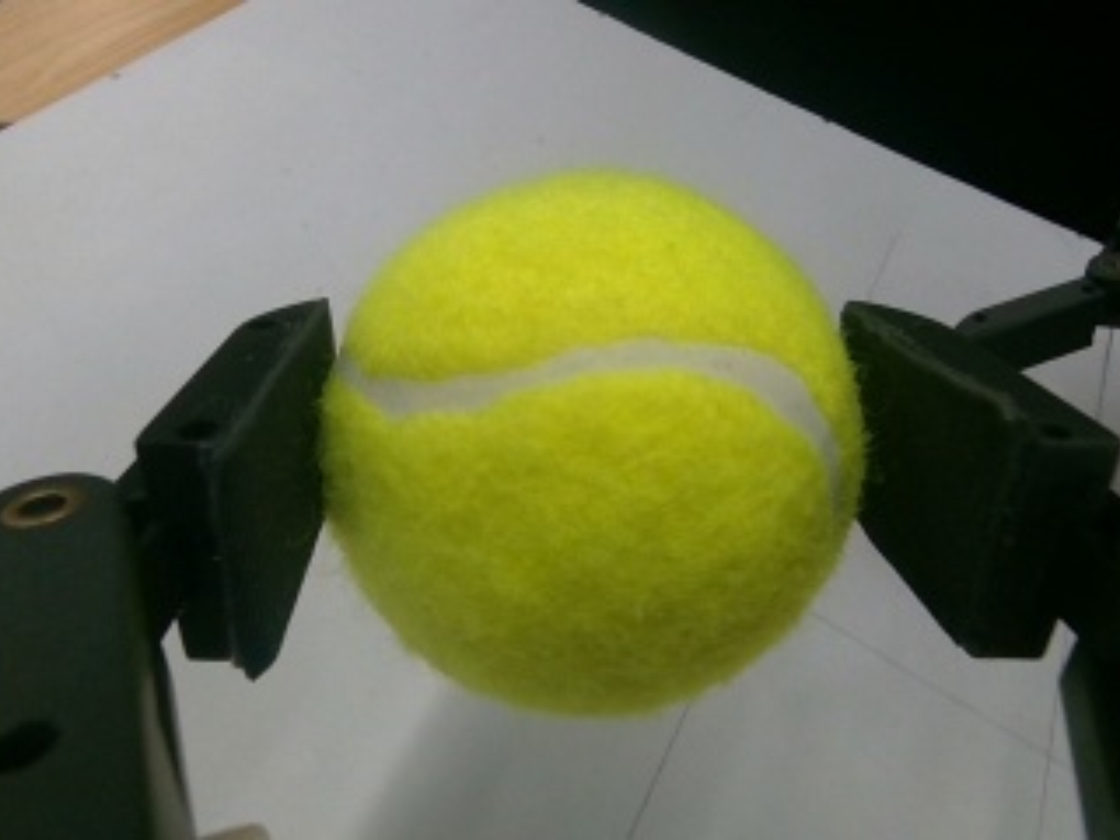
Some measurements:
<question>What is the distance between the camera and the yellow-green tennis ball located at column 593, row 446? Give it in inches. Just the number.</question>
<answer>3.1</answer>
<question>I'm about to grab the yellow-green tennis ball located at column 593, row 446. How wide is it? Give it in inches. Just the number.</question>
<answer>2.6</answer>
